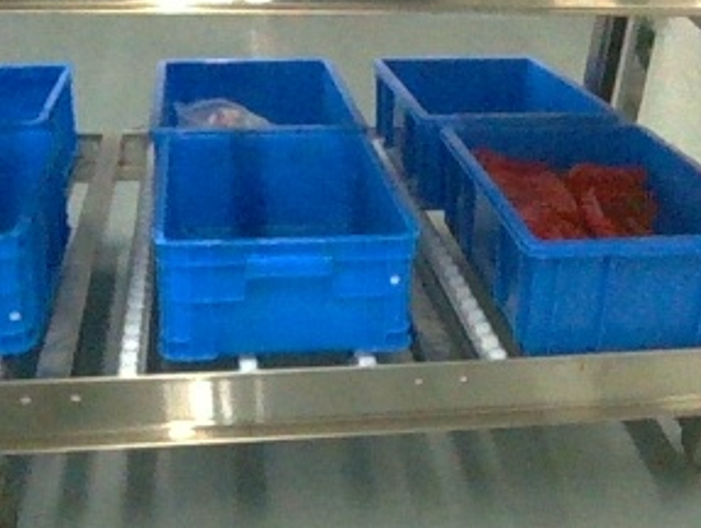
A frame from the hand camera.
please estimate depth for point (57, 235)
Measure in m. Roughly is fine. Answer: 1.42
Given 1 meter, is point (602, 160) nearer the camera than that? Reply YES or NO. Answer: NO.
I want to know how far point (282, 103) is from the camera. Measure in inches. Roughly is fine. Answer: 77
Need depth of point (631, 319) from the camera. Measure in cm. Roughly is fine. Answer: 127
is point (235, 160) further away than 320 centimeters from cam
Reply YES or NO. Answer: NO.
